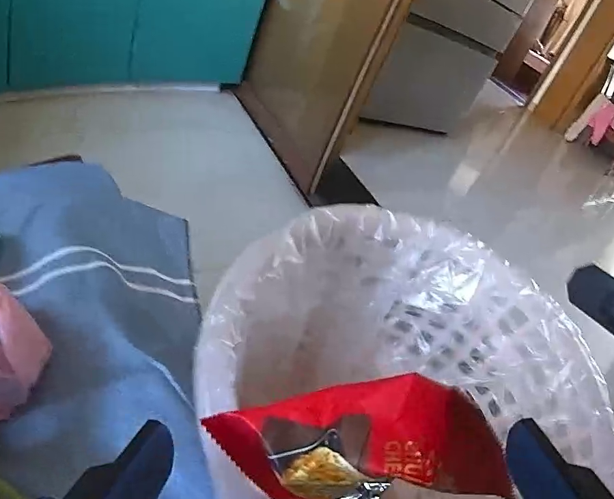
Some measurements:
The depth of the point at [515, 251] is 1.39 m.
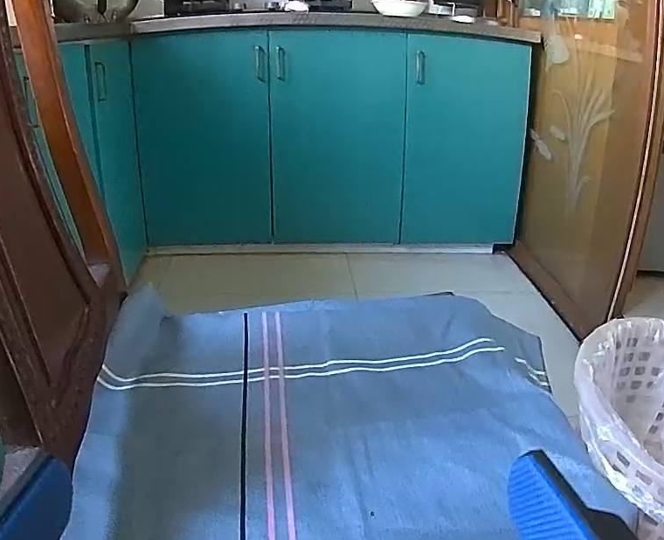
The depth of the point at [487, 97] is 1.64 m.
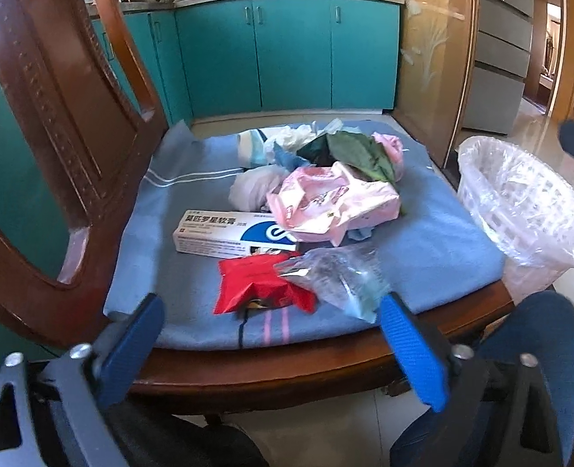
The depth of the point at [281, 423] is 0.50 m.
